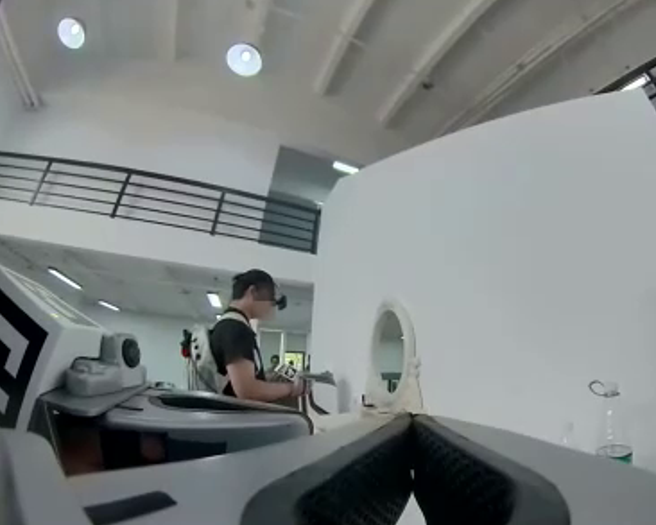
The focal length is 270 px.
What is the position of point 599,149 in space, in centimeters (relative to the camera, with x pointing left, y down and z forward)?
(-93.9, -45.5, 63.1)

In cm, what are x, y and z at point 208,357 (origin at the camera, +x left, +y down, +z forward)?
(59.4, 44.1, 130.2)

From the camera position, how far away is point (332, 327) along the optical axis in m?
2.809

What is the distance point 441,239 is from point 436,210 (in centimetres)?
22.3

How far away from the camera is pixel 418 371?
1393 mm

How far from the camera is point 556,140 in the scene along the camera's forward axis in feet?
2.702

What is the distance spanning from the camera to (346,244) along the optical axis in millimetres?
2972

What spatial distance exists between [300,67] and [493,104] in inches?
148.17

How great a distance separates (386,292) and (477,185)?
997mm

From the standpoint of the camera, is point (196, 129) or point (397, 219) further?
point (196, 129)

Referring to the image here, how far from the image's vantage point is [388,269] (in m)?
1.980

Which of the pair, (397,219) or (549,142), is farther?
(397,219)

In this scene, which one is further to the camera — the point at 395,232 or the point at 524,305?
the point at 395,232

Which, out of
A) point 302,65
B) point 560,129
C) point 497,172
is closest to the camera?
point 560,129

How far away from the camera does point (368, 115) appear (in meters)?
5.315

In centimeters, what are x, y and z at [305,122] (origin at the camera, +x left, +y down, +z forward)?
(54.1, -272.7, 525.2)

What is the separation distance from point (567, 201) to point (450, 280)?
699mm

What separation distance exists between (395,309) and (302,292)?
9.775 ft

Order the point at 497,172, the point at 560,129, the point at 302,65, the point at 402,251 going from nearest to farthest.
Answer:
1. the point at 560,129
2. the point at 497,172
3. the point at 402,251
4. the point at 302,65

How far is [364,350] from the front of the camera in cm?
204.2

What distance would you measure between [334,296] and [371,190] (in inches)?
46.04

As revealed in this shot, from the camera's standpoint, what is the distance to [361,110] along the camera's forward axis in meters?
5.221

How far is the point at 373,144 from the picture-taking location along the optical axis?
5.634 metres
